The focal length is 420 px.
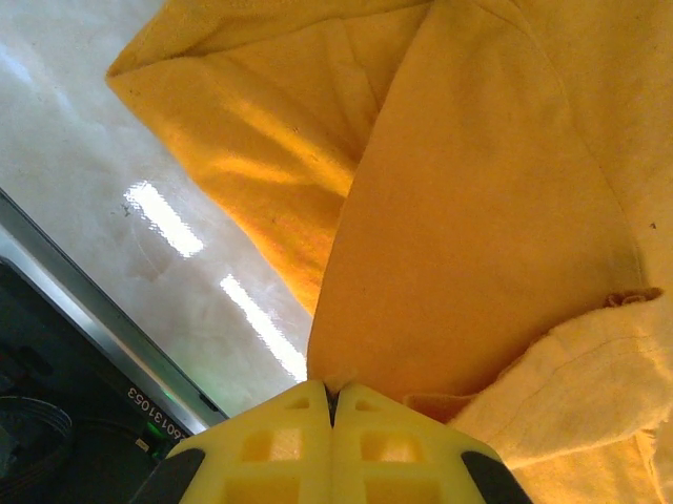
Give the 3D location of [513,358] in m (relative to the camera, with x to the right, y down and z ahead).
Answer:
(0.072, 0.040, 0.161)

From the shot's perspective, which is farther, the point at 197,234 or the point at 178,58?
the point at 197,234

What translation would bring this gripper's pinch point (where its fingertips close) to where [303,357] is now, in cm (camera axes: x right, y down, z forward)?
(-1.3, 1.2, 9.2)

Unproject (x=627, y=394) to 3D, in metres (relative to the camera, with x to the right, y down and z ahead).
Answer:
(0.119, 0.055, 0.163)

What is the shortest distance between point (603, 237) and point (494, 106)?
0.229 ft

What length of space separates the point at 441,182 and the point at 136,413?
6.25 inches

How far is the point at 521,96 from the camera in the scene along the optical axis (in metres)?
0.148

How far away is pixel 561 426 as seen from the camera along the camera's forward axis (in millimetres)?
158

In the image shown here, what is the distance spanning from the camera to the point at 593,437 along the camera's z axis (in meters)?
0.161

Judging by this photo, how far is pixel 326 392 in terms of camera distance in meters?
0.086

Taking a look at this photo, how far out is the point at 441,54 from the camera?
14.1 cm

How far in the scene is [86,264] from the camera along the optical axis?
165mm

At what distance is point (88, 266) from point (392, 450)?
146 millimetres

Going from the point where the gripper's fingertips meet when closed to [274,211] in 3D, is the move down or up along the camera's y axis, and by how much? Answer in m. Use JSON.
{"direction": "up", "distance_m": 0.050}

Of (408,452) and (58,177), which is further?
(58,177)

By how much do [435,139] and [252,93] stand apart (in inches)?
2.53

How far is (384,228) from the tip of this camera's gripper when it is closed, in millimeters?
67

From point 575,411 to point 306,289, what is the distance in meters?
0.115

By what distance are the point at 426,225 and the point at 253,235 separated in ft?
0.206

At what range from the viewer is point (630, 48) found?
0.145 metres

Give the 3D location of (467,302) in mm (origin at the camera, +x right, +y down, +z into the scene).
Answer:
(52, 18, 155)

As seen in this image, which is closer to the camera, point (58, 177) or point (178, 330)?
point (58, 177)

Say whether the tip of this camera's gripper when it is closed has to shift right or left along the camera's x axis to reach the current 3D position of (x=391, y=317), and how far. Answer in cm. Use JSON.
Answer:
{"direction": "right", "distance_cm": 2.0}

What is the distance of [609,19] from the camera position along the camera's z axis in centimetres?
14.2

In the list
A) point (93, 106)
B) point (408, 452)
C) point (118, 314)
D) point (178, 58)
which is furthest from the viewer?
point (118, 314)

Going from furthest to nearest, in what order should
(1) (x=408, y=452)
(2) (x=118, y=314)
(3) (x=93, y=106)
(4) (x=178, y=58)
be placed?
(2) (x=118, y=314) > (3) (x=93, y=106) > (4) (x=178, y=58) > (1) (x=408, y=452)

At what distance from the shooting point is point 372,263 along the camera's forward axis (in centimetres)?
13.9
